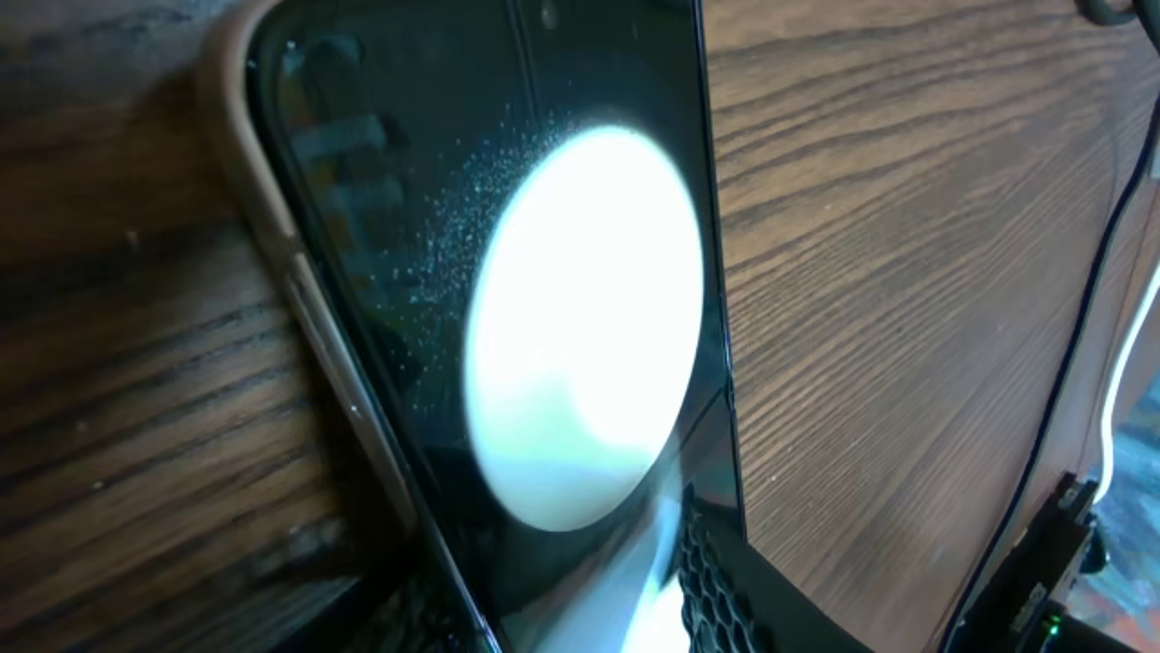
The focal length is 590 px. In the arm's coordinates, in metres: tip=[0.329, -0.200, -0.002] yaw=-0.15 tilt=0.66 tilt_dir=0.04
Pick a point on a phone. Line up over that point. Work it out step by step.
Phone: at (464, 138)
Spot straight below the gripper: (569, 530)
Gap right in the image ≈ -0.013 m
Gap up in the image ≈ 0.061 m
Image right, in the arm's axes = (cos(yaw), sin(yaw)) = (cos(-0.15), sin(-0.15)) = (0.989, -0.149)
Image up, in the arm's axes = (-sin(yaw), cos(yaw)) = (0.149, 0.989)
Move = gap right × image right + gap up × image up = -0.013 × (0.989, -0.149) + 0.061 × (0.149, 0.989) = (-0.004, 0.062) m
New position = tip + move = (0.329, -0.200) + (-0.004, 0.062) = (0.325, -0.138) m
Length of the move = √((-0.004)² + 0.062²) = 0.062 m
Lined up before the move (within 0.02 m)? 0.062 ≥ 0.02, so no
